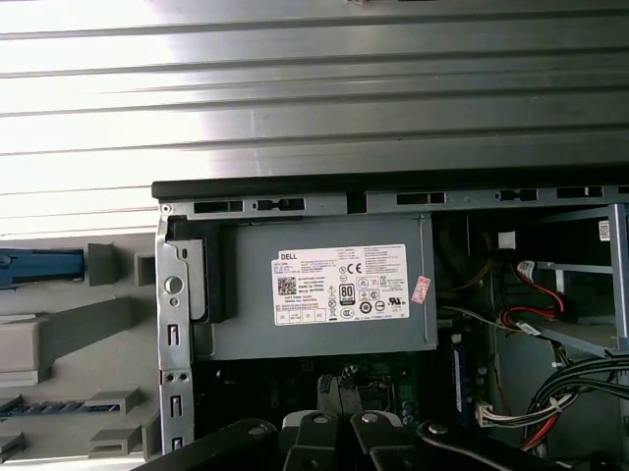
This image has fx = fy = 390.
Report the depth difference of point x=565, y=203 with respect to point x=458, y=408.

-12.2 cm

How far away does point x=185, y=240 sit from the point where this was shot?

20.7 cm

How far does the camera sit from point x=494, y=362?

36.6 cm

